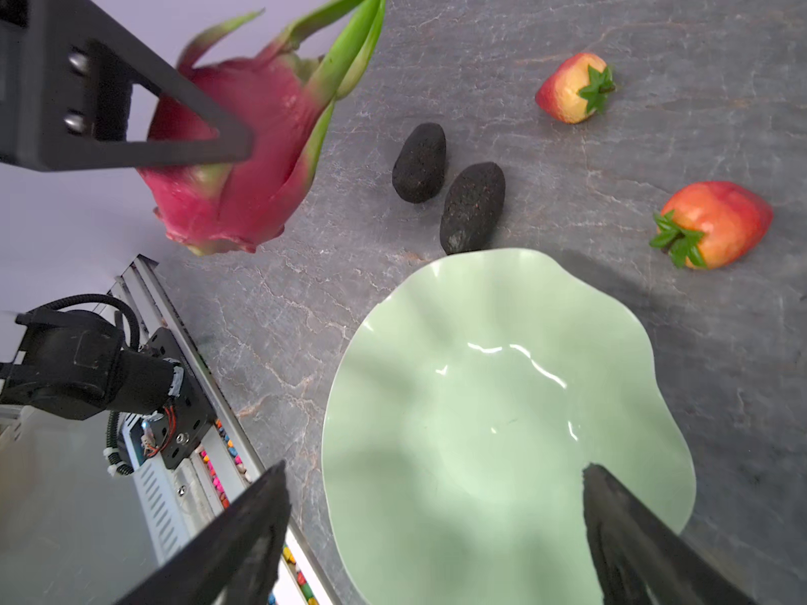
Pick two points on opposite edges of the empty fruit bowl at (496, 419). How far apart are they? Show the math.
Actual size: about 21.9 cm
Opposite edges: (324, 427), (676, 427)
Size in the image = 676 - 324 = 352 px
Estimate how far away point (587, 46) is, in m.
0.382
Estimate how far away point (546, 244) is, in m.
0.308
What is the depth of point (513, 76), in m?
0.412
